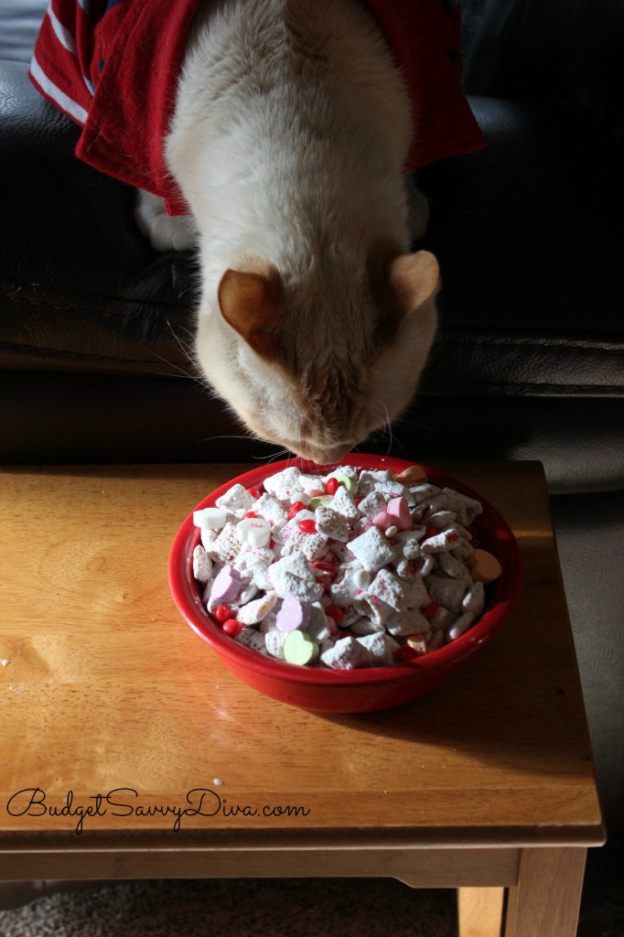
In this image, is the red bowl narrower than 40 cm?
Yes.
